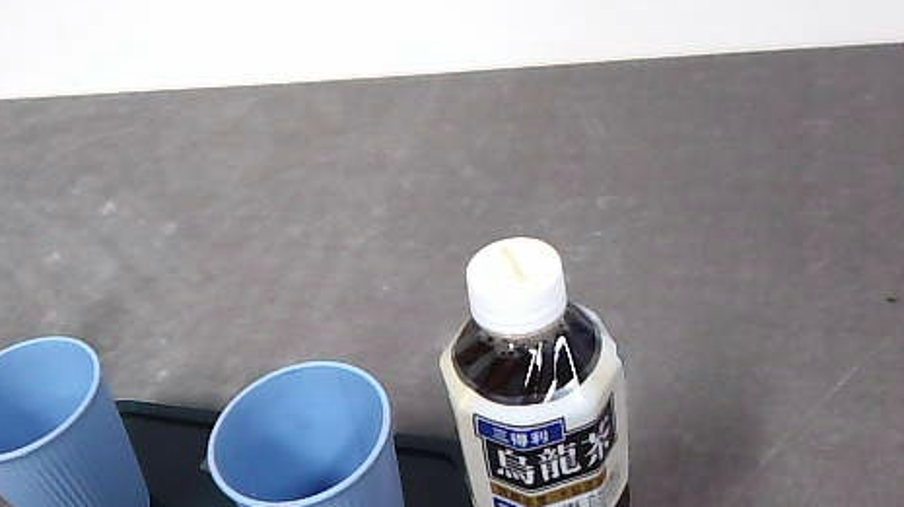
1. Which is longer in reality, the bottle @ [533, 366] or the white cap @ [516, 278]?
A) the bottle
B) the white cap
A)
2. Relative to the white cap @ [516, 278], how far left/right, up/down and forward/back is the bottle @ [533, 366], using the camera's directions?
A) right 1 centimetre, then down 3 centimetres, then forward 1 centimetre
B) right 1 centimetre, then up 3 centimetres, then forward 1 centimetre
A)
